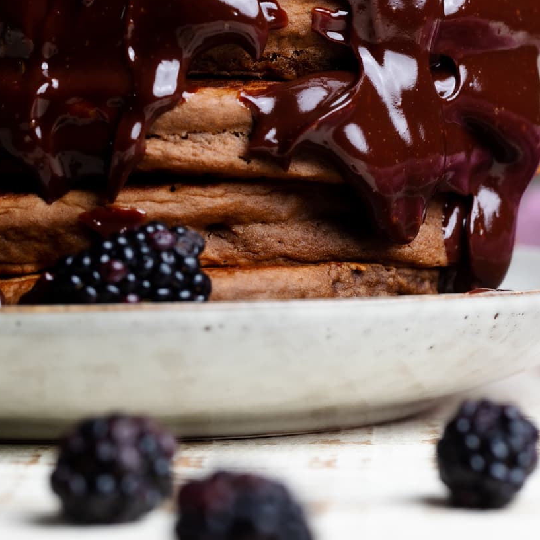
(1) camera to the blackberry on plate near (x=129, y=270) distance pls
Measure in m. Answer in a sentence.
Solution: The blackberry on plate near (x=129, y=270) sits about 0.333 metres away.
(2) camera to the surface at (x=237, y=386) distance pls
Measure in m. Answer in a sentence.
Solution: The surface at (x=237, y=386) sits about 0.327 metres away.
(3) camera to the surface at (x=429, y=123) distance pls
Measure in m. Answer in a sentence.
Solution: The surface at (x=429, y=123) sits about 0.364 metres away.
(4) camera to the surface at (x=352, y=87) distance pls
Measure in m. Answer in a sentence.
Solution: The surface at (x=352, y=87) sits about 0.356 metres away.
(5) camera to the surface at (x=262, y=199) distance pls
Measure in m. Answer in a sentence.
Solution: The surface at (x=262, y=199) sits about 0.361 metres away.
(6) Measure the blackberry on plate near (x=129, y=270) to the surface at (x=262, y=199), straight line. Measure in m. Answer in a sentence.
Solution: That's roughly 0.035 metres.
(7) Determine the distance from the surface at (x=352, y=87) to the surface at (x=237, y=386). Measure in m. Answer in a sentence.
Solution: I'd say 0.055 metres.
